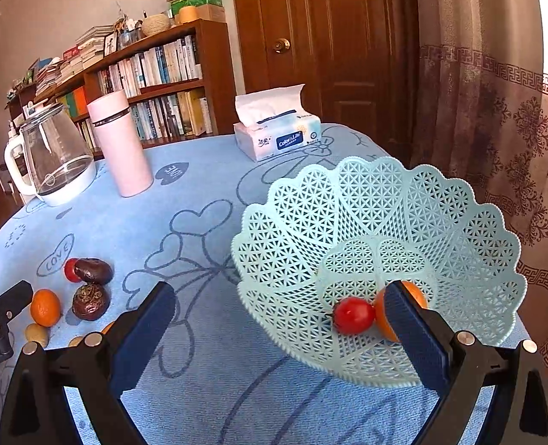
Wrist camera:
Give me the depth of the point at <227, 193>. The estimated depth of the point at <227, 193> from the camera is 333 mm.
Is the point at <274, 245> or is the point at <381, 30> the farther one from the camera? Seen from the camera, of the point at <274, 245> and the point at <381, 30> the further one is the point at <381, 30>.
distance the point at <249, 281> and the point at <274, 245> The real-world distance between the point at <249, 281> and the point at <274, 245> is approximately 57 mm.
is the point at <151, 409> more distant from the lens than the point at <466, 225> no
Which of the point at <249, 281> and the point at <246, 88> is the camera farther from? Of the point at <249, 281> and the point at <246, 88>, the more distant from the viewpoint is the point at <246, 88>.
